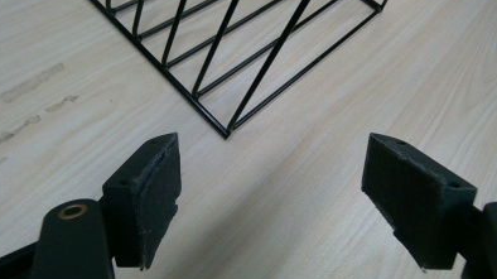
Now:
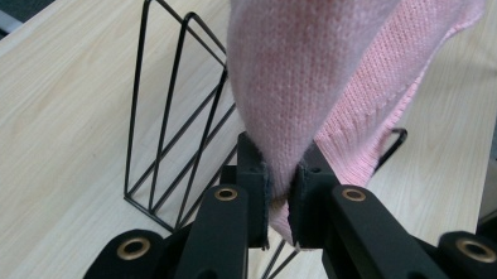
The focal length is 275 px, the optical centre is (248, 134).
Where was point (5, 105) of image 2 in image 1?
out of view
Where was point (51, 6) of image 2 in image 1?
out of view
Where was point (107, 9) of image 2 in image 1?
out of view
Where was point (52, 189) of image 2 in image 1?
out of view
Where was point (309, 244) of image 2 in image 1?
on the gripper
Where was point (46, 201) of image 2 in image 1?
out of view
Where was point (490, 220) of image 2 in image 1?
out of view
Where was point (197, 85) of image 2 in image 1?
out of view
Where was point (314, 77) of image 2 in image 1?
out of view
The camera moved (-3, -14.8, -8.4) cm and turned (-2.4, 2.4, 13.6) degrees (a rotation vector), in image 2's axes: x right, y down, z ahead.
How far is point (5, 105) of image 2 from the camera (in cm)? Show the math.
Match in image 1: out of view, so can't triangulate
Depth ≈ 31.6 cm
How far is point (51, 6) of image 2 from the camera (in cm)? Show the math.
Match in image 1: out of view, so can't triangulate
Depth ≈ 38.0 cm
